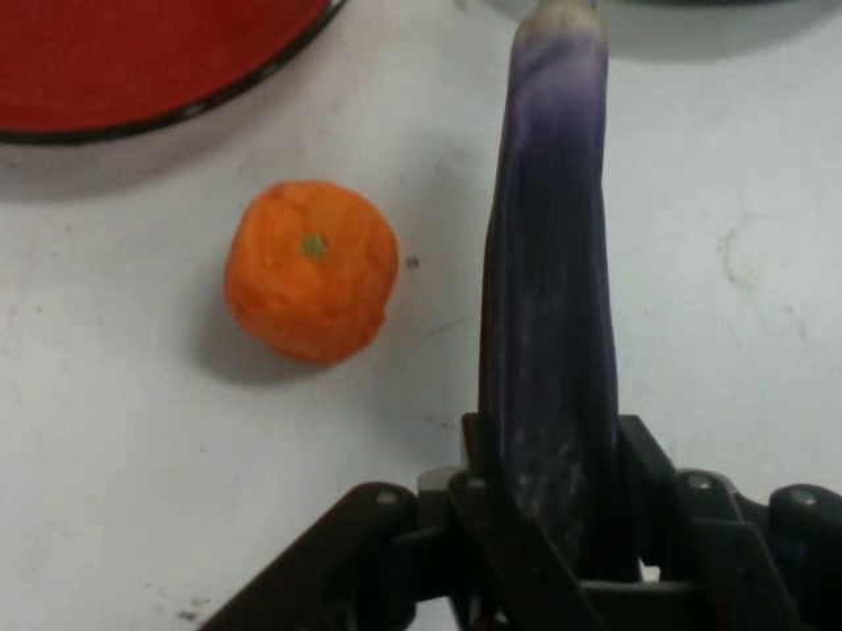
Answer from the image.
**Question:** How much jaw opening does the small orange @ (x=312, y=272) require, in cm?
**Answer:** 5.6 cm

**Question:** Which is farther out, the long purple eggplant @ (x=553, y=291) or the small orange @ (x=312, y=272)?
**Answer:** the small orange

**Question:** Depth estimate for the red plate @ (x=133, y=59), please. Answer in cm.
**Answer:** 31.5 cm

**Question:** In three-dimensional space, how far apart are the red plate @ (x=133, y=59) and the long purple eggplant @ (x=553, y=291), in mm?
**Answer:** 216 mm

